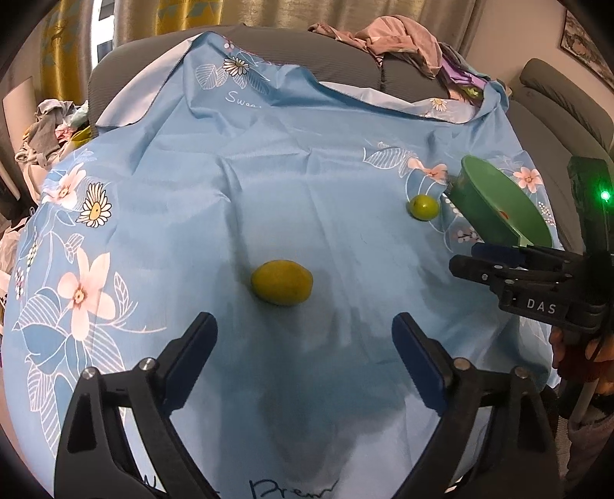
If this photo were mirrored horizontally, which would appear on the left, the green fruit at [423, 207] or the yellow-green fruit at [284, 283]?
(1) the green fruit
(2) the yellow-green fruit
(1) the green fruit
With the camera looking straight north, which compass direction, east or west, leads from the yellow-green fruit at [284, 283] toward the green fruit at [423, 207]?
(1) east
(2) west
(1) east
